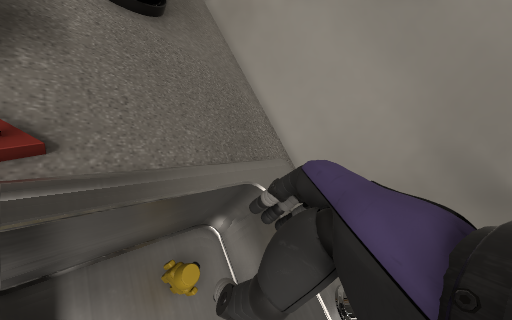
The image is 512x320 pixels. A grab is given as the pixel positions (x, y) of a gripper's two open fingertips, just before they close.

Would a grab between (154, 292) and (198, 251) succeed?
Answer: Yes

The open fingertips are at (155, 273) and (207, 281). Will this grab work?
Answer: Yes

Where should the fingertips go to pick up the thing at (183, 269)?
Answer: [[160, 285], [201, 267]]

